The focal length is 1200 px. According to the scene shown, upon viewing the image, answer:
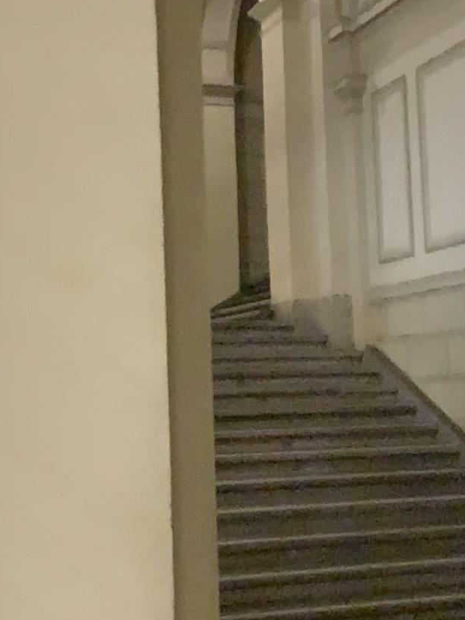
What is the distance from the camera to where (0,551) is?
7.39 feet

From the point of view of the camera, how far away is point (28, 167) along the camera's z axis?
7.63ft

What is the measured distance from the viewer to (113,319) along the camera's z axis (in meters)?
2.34

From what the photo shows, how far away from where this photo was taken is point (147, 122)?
2.38 metres

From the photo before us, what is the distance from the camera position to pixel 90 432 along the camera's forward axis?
2.32 metres

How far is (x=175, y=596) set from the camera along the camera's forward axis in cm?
244

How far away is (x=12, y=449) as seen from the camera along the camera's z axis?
228cm

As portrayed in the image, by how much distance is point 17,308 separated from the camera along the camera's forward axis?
2.30 m
